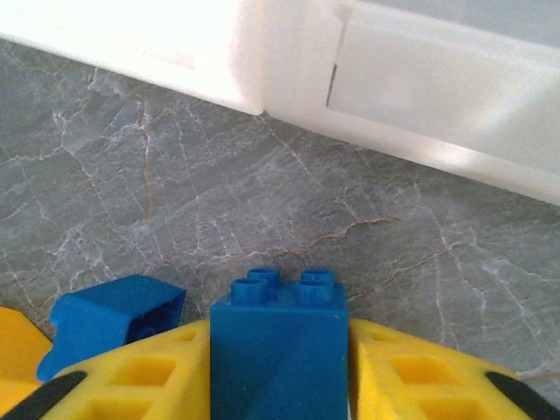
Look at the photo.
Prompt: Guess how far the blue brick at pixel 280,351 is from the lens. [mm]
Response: Looks like 77 millimeters.

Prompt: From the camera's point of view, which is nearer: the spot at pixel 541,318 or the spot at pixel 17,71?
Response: The spot at pixel 541,318, I think.

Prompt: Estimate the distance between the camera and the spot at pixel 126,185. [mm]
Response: Close to 118 millimeters.

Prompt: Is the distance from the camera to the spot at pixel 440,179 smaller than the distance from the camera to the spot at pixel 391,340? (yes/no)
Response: no

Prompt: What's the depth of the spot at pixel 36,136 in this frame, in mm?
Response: Looks like 124 millimeters.

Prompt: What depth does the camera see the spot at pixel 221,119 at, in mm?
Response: That's 113 millimeters.

